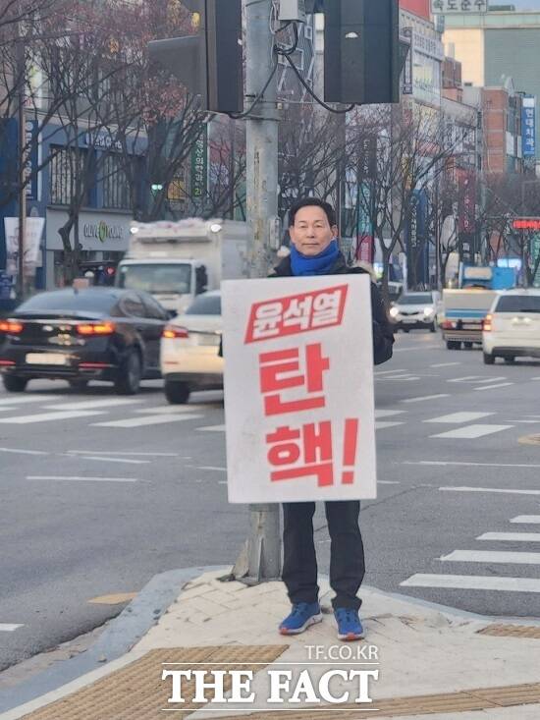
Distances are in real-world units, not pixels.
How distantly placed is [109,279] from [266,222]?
44.4 m

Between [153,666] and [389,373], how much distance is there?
27089mm

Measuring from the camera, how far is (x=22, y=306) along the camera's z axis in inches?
1012

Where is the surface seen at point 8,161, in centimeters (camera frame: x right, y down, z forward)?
(-714, -541, 4800)

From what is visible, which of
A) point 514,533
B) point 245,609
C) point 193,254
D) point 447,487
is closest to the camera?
point 245,609

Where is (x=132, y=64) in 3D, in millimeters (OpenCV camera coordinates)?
(-3661, -7842, 46656)

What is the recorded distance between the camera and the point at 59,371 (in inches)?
982

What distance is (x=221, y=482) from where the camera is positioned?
1394 centimetres

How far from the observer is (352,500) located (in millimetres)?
6953

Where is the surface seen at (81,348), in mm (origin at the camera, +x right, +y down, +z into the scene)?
(-2662, -167, 24891)

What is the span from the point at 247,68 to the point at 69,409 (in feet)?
47.2

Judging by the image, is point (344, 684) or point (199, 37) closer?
point (344, 684)

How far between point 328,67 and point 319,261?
1.53 m

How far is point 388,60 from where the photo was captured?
8.21 m

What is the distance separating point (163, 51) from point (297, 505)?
2.46 m

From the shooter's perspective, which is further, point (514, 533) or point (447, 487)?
point (447, 487)

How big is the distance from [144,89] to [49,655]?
41.9 metres

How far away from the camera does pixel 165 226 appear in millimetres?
37844

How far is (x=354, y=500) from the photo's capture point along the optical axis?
6.95 meters

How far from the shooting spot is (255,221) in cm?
816

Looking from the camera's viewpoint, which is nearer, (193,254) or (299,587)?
(299,587)

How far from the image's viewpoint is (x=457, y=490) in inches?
536

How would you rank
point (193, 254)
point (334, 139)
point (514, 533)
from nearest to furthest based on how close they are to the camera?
point (514, 533), point (193, 254), point (334, 139)
